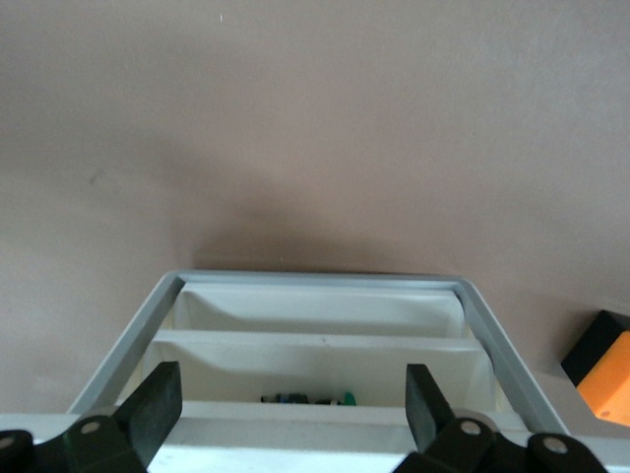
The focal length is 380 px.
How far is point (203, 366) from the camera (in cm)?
29.8
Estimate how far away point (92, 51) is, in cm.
29.0
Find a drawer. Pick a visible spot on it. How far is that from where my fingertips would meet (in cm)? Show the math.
Where the fingertips would meet: pixel (294, 385), depth ≈ 16.4 cm
Drawer: pixel (316, 305), depth ≈ 35.0 cm
Forward = object depth − fingertip depth = 35.0 − 16.4 = 18.6 cm
Right of the fingertips ≈ 0.9 cm
Down from the fingertips ≈ -0.3 cm
Total distance = √(forward² + right² + down²) = √(18.6² + 0.9² + (-0.3)²) = 18.6 cm
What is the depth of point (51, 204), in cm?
35.0
